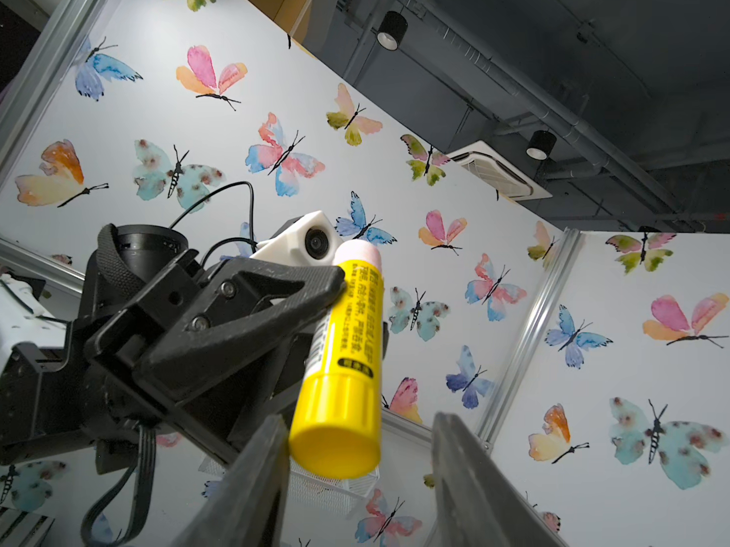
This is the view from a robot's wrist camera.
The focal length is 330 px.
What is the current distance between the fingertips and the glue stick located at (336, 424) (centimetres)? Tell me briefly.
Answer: My estimate: 2.2 cm.
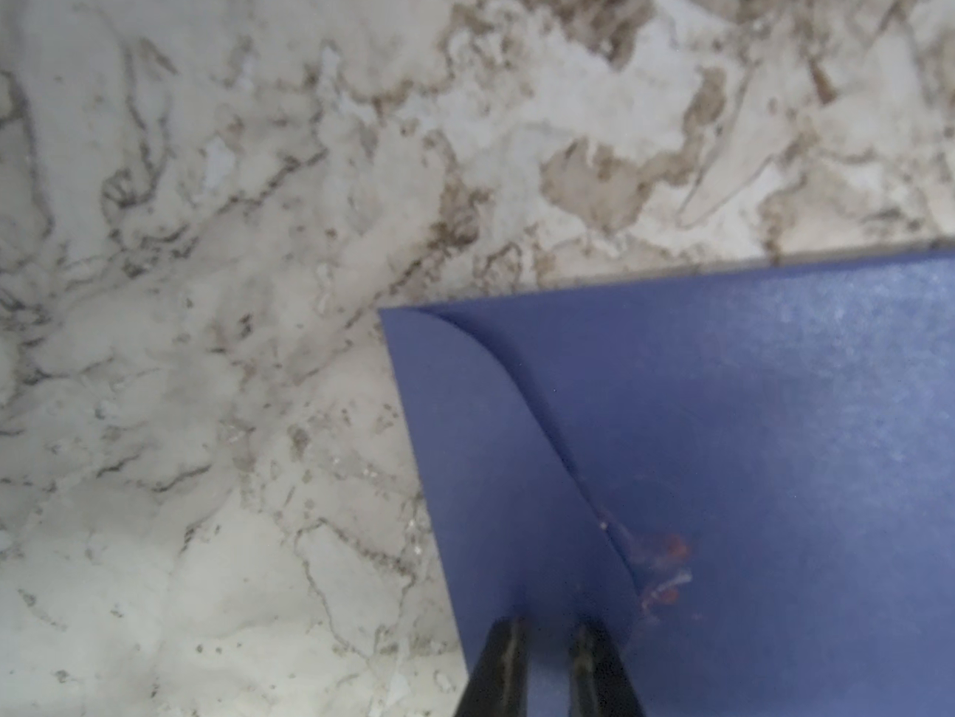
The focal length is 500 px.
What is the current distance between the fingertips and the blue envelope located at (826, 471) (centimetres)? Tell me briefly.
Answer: My estimate: 5.9 cm.
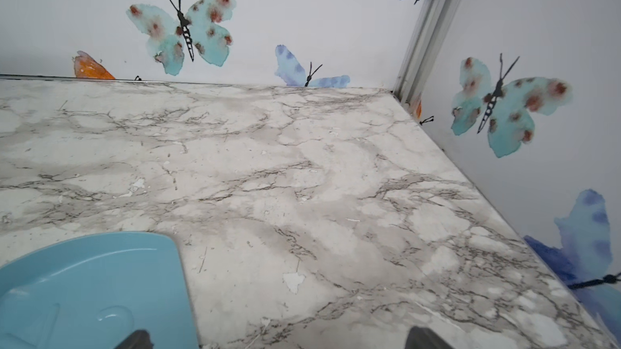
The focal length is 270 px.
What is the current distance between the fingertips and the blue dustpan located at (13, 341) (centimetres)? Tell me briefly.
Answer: My estimate: 16.4 cm.
